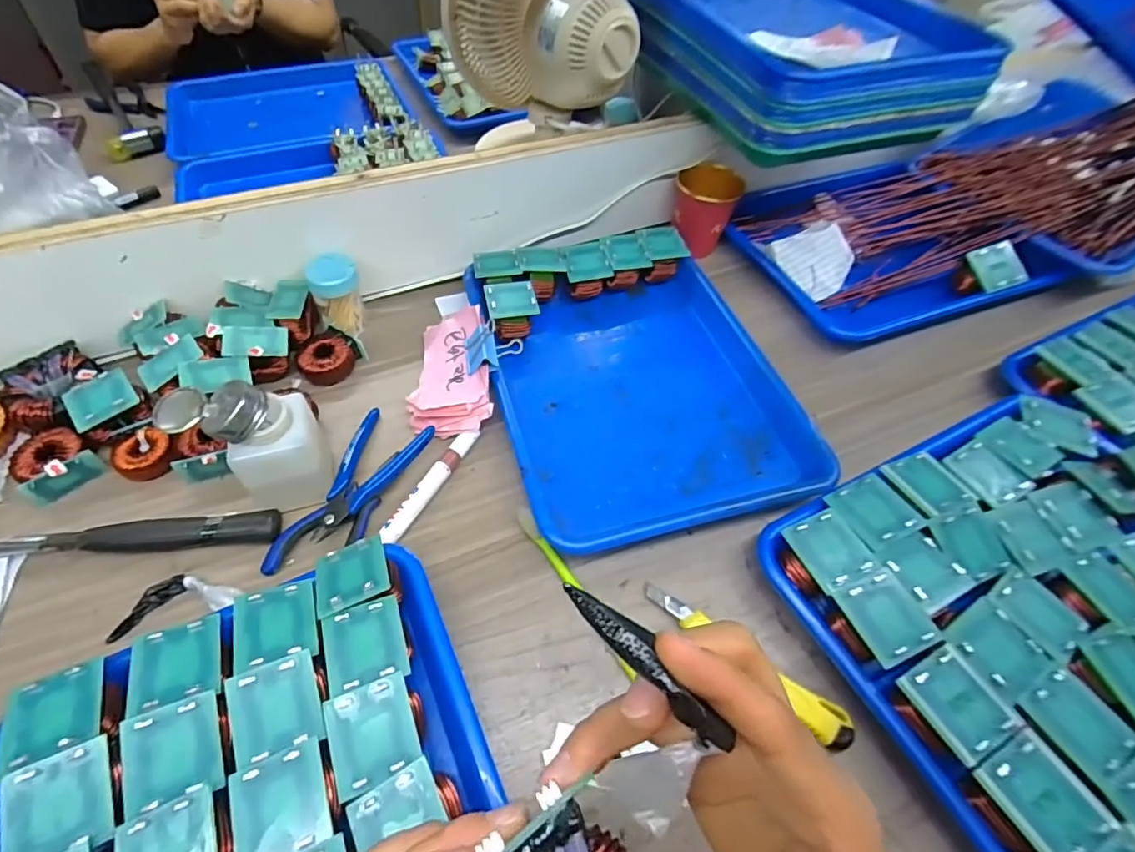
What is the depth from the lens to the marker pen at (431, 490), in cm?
42.1
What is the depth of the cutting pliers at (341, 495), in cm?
40.9
